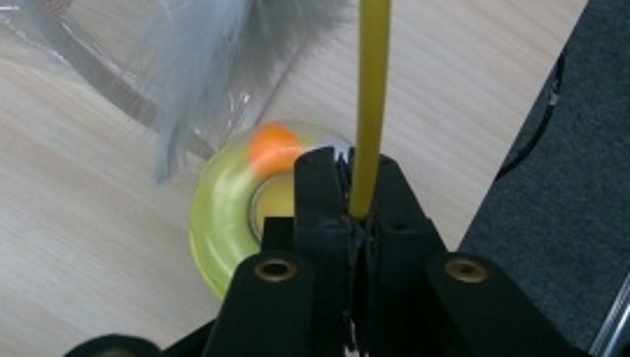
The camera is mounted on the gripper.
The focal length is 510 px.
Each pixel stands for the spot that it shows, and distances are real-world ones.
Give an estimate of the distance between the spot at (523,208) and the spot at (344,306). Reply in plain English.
About 1018 millimetres, straight-line.
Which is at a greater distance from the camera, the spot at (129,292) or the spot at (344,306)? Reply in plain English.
The spot at (129,292) is further.
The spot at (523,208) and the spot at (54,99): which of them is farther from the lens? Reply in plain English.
The spot at (523,208) is further.
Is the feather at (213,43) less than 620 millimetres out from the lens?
yes
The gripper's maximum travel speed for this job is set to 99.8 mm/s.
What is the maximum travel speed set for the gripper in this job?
The maximum travel speed is set to 99.8 mm/s.
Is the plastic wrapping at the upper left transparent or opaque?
The plastic wrapping is transparent.
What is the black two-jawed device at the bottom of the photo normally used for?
Gripping and holding objects
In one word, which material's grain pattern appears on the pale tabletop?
Wood
